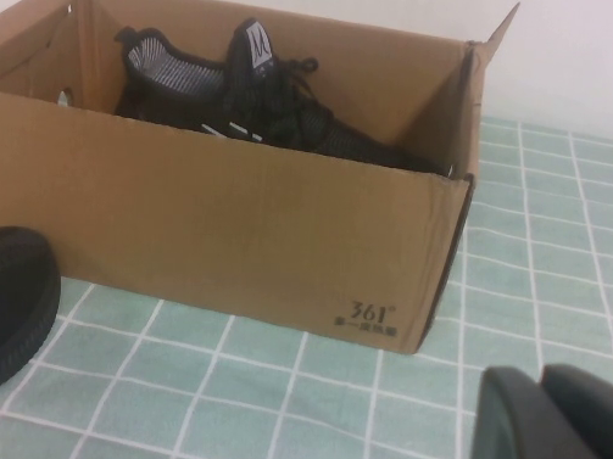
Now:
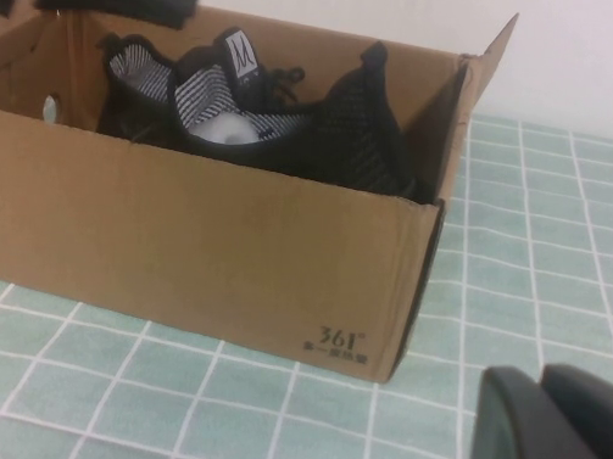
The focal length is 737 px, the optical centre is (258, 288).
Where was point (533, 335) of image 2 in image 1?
[532, 335]
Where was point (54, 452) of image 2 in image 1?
[55, 451]
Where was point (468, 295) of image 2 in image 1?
[467, 295]
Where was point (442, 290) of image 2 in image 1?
hidden
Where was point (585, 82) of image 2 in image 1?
[584, 82]
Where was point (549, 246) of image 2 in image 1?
[548, 246]
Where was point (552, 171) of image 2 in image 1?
[552, 171]
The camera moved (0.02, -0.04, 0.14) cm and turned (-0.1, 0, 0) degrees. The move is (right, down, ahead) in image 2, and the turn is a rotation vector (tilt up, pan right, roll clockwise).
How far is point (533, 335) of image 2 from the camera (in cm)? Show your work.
In image 1: (532, 335)
Lens distortion: small
Corrected for the turn = (532, 335) rotated by (0.1, 0, 0) degrees = (532, 334)
Parallax in x = 532 - 533 = -1 px, too small to triangulate
Depth by eye ≈ 45.4 cm
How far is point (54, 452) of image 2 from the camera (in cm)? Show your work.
In image 1: (55, 451)
Lens distortion: small
Corrected for the turn = (55, 451) rotated by (0.1, 0, 0) degrees = (55, 450)
Parallax in y = 450 - 452 = -2 px, too small to triangulate
Depth by eye ≈ 35.9 cm
